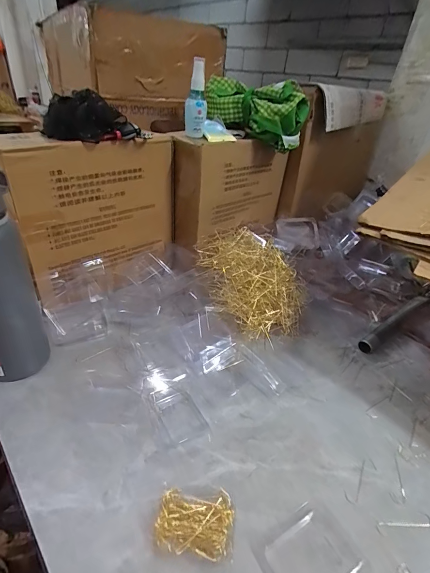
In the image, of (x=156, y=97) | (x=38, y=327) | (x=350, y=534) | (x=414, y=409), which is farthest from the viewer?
(x=156, y=97)

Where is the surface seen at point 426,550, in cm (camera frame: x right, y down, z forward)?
(20.5, 25.6, 30.5)

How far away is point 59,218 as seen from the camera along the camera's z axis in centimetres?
48.8

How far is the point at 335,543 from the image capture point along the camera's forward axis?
1.006 feet

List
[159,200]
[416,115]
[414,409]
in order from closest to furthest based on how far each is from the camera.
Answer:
1. [414,409]
2. [159,200]
3. [416,115]

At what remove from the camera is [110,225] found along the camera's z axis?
0.56 m

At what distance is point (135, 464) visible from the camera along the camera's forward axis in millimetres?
352

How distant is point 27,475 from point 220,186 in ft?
1.74

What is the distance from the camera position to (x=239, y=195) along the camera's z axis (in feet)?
2.22

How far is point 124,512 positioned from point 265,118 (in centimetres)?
63.4

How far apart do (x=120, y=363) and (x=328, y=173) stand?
2.386 feet

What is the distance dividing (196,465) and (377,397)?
0.28 m

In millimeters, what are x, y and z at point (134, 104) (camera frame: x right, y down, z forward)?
(-180, -407, 705)

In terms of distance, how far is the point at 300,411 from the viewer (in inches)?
16.82

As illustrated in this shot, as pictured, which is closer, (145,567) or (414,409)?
(145,567)

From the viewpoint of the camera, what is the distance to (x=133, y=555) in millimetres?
286

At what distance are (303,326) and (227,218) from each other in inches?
11.09

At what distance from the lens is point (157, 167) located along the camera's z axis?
0.57m

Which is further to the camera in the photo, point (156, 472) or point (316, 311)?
point (316, 311)

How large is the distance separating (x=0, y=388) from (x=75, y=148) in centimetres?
34.8

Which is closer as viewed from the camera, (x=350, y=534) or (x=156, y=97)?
(x=350, y=534)

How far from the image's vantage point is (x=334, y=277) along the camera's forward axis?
26.78 inches

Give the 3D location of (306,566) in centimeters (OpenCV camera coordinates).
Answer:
(8.4, 25.9, 29.1)
